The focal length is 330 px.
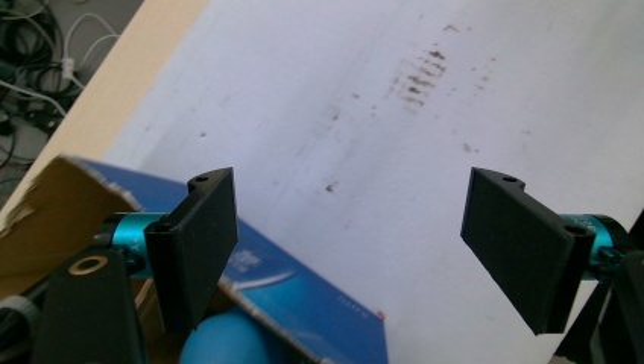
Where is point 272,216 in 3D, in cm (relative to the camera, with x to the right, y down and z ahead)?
(-5.2, 3.5, 34.4)

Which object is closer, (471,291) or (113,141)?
(471,291)

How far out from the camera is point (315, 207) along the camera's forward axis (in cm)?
33.9

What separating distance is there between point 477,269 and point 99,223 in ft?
1.09

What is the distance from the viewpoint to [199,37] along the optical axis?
1.241ft

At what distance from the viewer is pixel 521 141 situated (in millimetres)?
322

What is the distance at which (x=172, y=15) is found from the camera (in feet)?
1.30

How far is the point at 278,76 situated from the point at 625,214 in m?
0.36

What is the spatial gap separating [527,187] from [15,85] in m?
1.58

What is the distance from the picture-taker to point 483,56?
0.34 m

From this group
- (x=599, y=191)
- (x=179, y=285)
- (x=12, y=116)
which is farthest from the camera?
(x=12, y=116)

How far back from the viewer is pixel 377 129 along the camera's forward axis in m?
0.34

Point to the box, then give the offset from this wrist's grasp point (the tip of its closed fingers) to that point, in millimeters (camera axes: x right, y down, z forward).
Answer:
[304, 288], offset (-24, 82, 146)

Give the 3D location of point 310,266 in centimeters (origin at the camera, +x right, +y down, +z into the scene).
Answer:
(-1.2, 8.5, 33.3)

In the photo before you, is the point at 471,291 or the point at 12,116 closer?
the point at 471,291

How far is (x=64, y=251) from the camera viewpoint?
246 mm

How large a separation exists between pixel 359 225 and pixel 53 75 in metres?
1.35

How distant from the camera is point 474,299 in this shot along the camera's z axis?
0.31m
